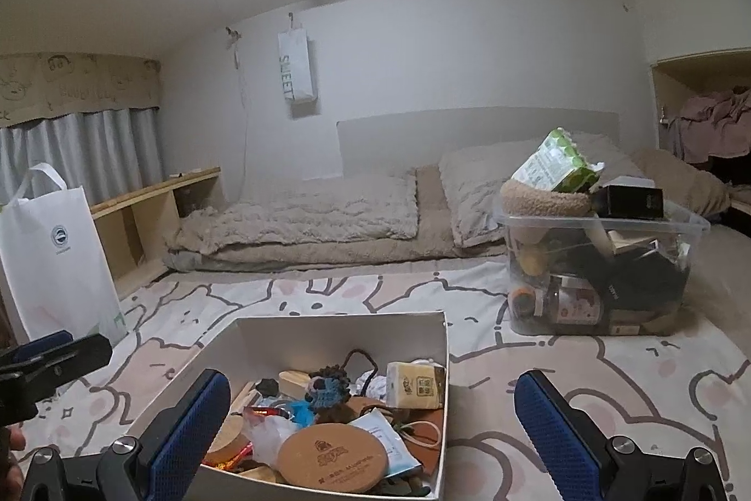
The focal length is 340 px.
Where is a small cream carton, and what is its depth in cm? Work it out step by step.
Pixel: (415, 383)
Endpoints: (414, 409), (416, 362)
Size in the image = sqrt((416 - 414)**2 + (409 - 362)**2) = 47 px
Actual size ~ 5.4 cm
Depth = focal length * actual size / size in the image = 340 * 5.4 / 47 = 39.1 cm
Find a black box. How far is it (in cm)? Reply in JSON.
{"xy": [633, 203], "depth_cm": 37.8}
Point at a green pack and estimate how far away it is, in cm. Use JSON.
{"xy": [557, 165], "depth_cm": 44.0}
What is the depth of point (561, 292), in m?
0.473
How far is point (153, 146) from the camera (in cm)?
125.1
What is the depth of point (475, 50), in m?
1.020
